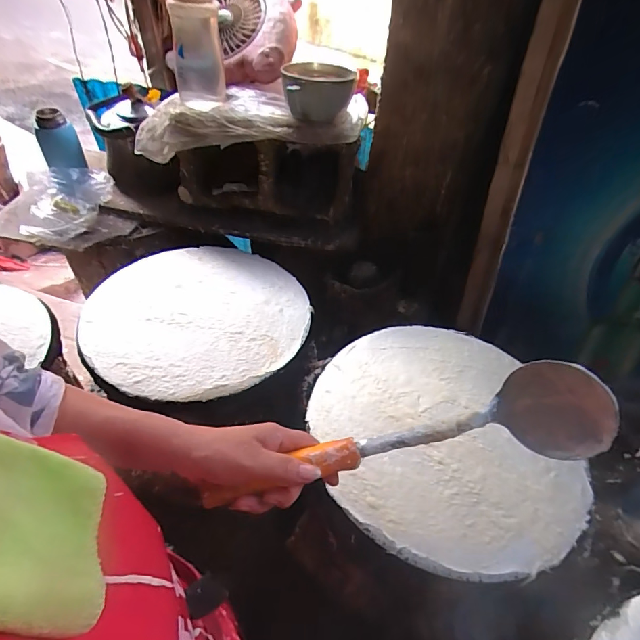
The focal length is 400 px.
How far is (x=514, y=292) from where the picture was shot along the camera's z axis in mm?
821

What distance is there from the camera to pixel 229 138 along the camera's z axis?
762 mm

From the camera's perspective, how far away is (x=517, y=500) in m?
0.50

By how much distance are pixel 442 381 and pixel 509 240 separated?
0.32 m

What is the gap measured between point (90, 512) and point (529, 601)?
0.80 metres

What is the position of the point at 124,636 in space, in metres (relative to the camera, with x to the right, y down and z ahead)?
(-0.113, 0.183, 0.234)

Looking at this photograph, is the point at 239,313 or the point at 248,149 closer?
the point at 239,313

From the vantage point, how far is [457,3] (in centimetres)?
64.3

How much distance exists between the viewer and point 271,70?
79.9 centimetres

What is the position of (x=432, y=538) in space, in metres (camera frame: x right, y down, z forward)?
(0.129, 0.251, 0.464)

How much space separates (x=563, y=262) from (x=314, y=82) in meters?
0.57

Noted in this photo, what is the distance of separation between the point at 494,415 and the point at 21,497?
37.2cm

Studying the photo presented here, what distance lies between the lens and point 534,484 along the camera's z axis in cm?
51.3

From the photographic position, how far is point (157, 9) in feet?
3.12

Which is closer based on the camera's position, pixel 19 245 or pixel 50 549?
pixel 50 549

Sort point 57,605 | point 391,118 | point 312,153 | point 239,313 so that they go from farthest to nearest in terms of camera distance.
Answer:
point 312,153 → point 391,118 → point 239,313 → point 57,605

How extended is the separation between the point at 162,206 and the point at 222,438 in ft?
2.36

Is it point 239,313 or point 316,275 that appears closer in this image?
point 239,313

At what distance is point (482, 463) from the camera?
0.53 m

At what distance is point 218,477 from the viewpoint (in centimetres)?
34.2

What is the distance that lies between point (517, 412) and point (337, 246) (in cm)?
54.3

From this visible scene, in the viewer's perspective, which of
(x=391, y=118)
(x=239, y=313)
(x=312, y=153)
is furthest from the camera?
(x=312, y=153)

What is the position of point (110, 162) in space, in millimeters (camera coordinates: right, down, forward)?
(-478, -360, 914)
